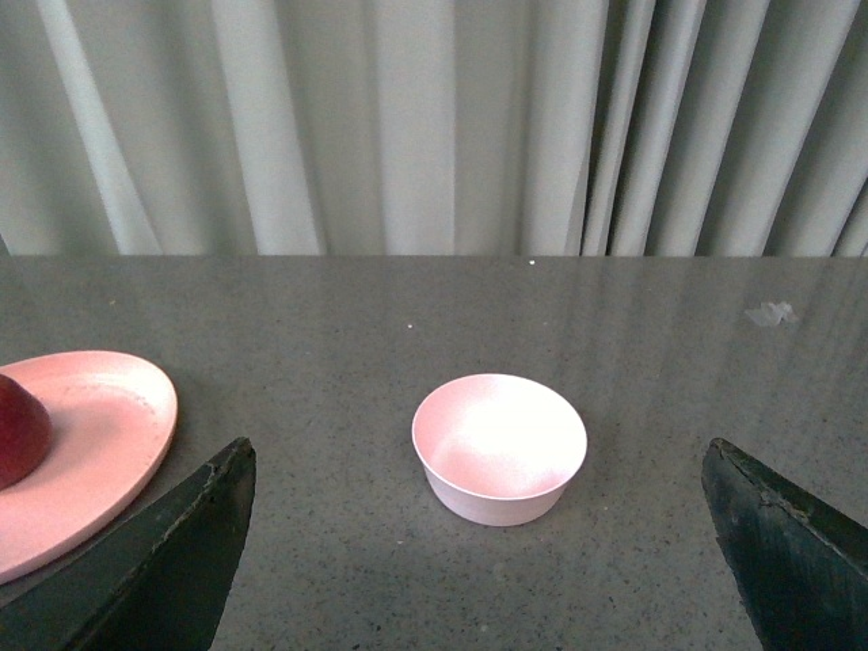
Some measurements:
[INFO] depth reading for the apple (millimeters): 382
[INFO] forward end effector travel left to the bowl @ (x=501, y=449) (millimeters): 245
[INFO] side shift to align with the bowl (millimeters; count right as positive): 43
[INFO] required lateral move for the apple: left
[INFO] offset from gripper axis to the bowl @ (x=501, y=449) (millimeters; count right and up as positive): 43, -222
